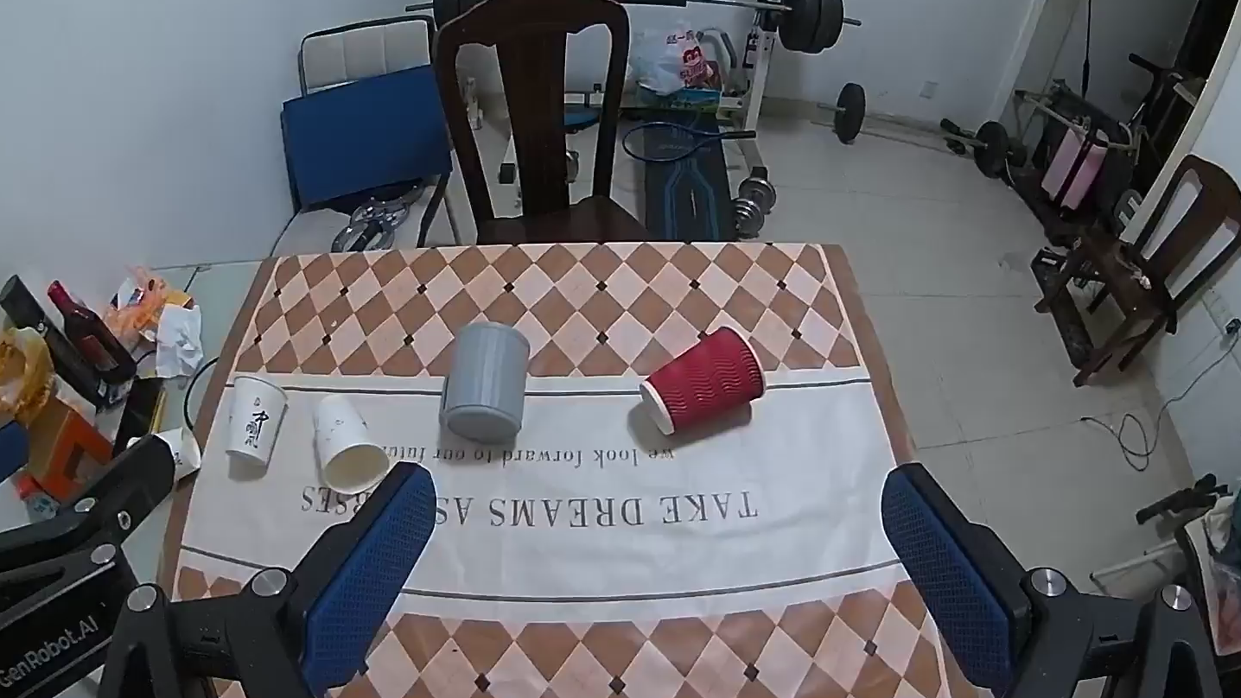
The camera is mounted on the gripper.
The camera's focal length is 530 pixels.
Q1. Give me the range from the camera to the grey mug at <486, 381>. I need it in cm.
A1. The depth is 49.0 cm.

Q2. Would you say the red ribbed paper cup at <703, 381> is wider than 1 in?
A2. yes

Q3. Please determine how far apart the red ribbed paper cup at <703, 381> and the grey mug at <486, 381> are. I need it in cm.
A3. 21.0 cm

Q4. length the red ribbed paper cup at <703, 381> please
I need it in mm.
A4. It comes to about 116 mm.

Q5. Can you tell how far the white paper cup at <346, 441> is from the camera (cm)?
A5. I'd say 43.8 cm.

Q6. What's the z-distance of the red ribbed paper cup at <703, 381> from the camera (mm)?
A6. About 522 mm.

